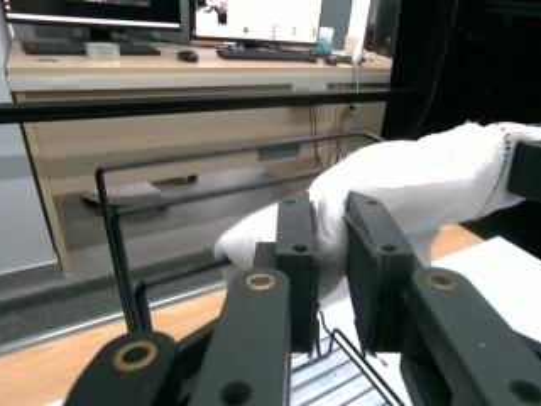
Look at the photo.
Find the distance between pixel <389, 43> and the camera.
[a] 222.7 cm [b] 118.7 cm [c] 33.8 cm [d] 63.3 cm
a
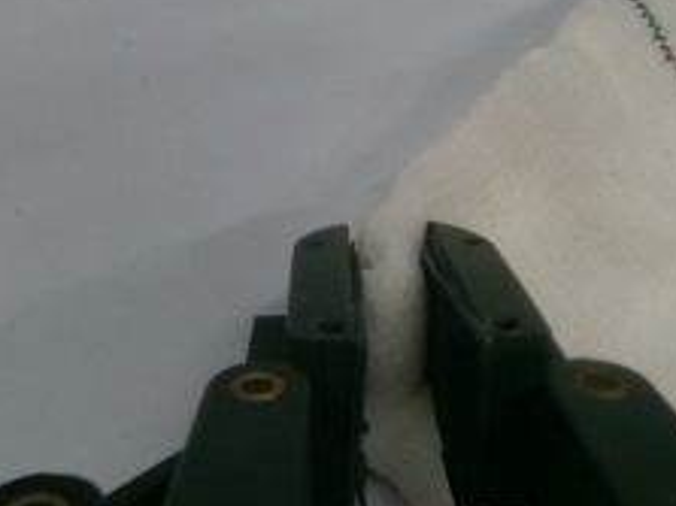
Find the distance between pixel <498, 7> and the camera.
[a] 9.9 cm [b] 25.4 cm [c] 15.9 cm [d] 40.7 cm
c
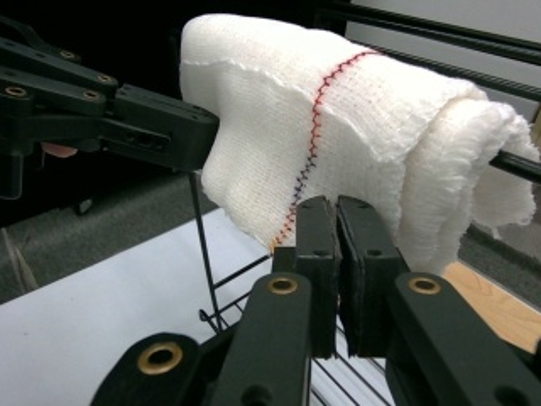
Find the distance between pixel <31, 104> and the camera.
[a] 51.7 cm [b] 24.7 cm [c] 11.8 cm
c
